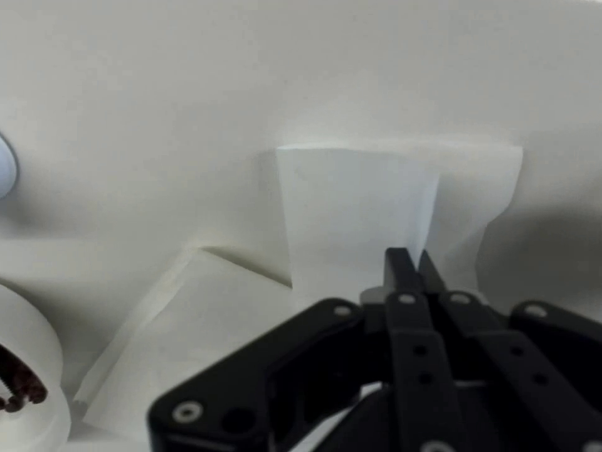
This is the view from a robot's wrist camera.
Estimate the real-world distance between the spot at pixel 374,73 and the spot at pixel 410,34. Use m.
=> 0.023 m
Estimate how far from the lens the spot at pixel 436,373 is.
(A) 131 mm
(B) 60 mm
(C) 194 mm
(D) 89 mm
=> (D)
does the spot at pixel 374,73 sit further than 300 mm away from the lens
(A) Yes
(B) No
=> (B)
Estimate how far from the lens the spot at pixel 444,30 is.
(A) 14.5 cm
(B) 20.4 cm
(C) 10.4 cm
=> (B)
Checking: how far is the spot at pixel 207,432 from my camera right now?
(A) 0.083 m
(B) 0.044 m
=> (A)
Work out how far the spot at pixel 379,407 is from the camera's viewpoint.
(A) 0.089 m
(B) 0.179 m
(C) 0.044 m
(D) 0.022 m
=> (A)
